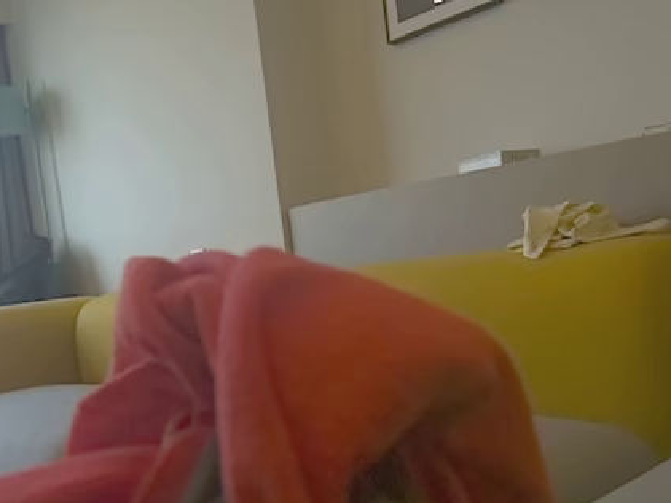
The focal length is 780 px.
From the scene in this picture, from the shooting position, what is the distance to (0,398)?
2.36 m

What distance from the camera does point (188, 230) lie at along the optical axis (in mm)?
2679

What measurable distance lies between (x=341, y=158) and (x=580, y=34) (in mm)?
850

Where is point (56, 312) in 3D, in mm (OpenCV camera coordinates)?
(-978, 217, 2696)

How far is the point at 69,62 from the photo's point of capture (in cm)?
313.1

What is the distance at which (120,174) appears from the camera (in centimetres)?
295.3

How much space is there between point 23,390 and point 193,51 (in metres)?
1.21

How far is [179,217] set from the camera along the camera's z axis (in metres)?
2.71

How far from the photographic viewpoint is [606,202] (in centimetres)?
160.7

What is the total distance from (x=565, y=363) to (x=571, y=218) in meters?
0.27

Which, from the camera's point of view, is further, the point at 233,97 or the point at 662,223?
the point at 233,97

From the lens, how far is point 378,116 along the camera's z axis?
7.704 feet

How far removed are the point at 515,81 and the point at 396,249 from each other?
1.710 ft

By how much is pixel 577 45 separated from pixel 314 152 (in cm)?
85.5

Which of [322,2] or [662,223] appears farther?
[322,2]

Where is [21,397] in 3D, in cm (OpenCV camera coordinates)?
(-93.9, 43.6, 228.3)

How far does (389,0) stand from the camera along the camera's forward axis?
227.0cm

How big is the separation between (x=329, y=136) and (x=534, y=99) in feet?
2.31

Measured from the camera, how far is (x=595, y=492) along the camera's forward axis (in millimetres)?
1082

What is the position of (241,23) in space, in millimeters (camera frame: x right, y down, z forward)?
(-288, -683, 2378)
